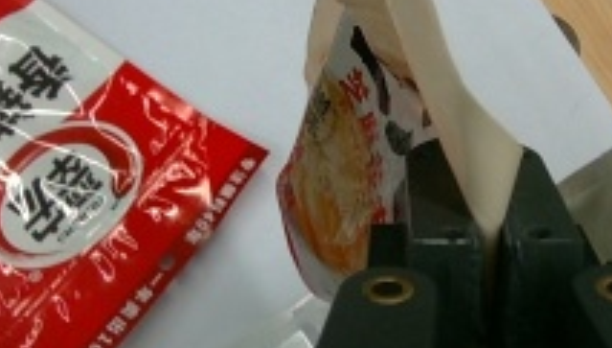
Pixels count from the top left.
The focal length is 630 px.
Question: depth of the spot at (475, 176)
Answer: 3.3 inches

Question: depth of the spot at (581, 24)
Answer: 18.2 inches

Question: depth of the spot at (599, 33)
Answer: 18.2 inches

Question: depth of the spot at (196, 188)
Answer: 13.8 inches

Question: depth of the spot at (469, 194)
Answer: 3.3 inches

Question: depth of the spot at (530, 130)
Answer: 15.9 inches

